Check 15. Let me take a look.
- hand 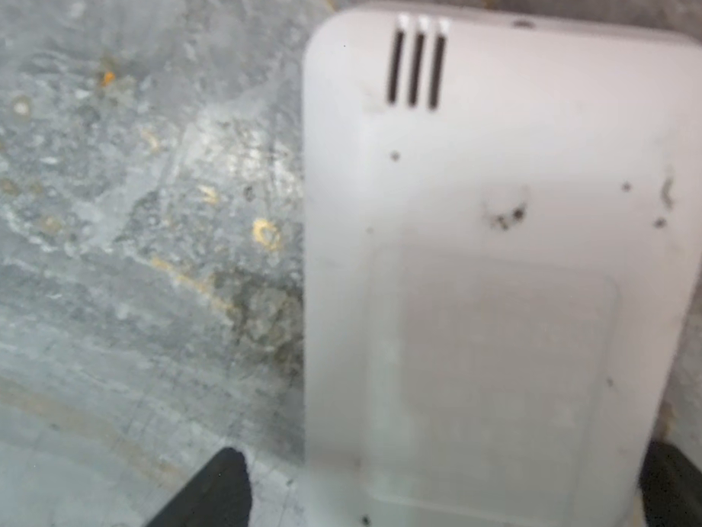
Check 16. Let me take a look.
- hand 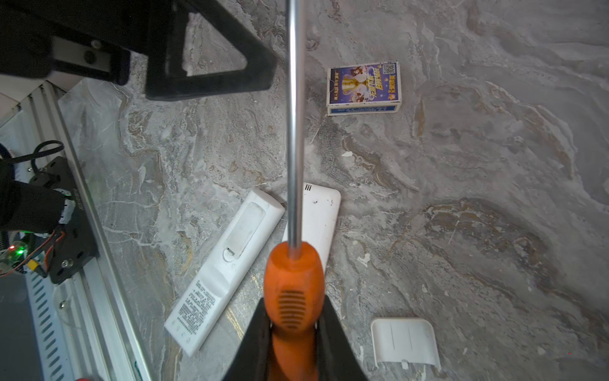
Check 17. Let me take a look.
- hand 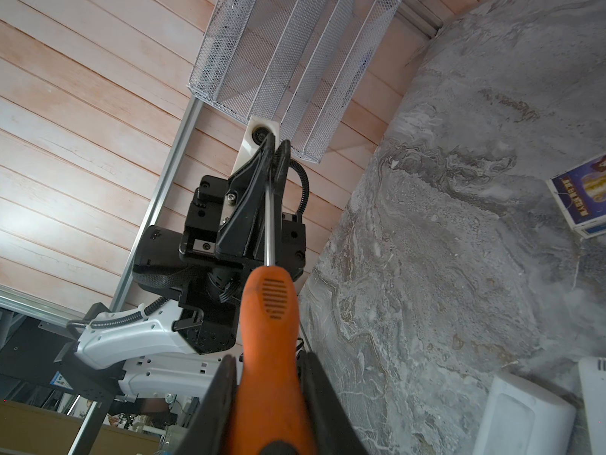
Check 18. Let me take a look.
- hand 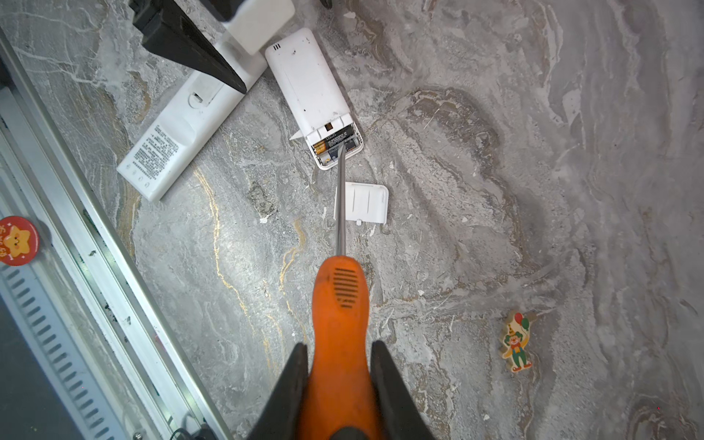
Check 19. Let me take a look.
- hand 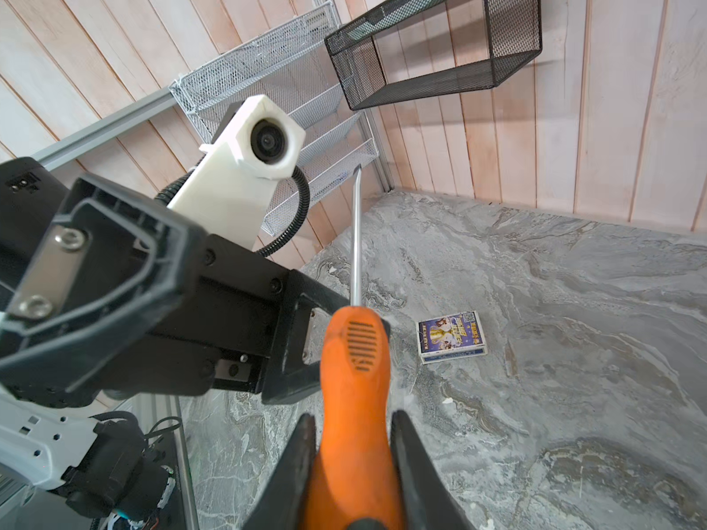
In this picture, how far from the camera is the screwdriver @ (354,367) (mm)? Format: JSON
{"result_mm": 86}
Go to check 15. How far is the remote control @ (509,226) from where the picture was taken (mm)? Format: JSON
{"result_mm": 63}
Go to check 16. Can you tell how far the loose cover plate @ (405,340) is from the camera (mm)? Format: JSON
{"result_mm": 203}
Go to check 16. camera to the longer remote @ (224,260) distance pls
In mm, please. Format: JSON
{"result_mm": 242}
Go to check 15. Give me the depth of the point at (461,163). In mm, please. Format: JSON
{"result_mm": 61}
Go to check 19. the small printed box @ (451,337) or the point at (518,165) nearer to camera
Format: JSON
{"result": "small printed box @ (451,337)"}
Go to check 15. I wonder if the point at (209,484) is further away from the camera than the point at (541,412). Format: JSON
{"result": true}
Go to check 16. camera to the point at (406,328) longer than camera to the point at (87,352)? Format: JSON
{"result": false}
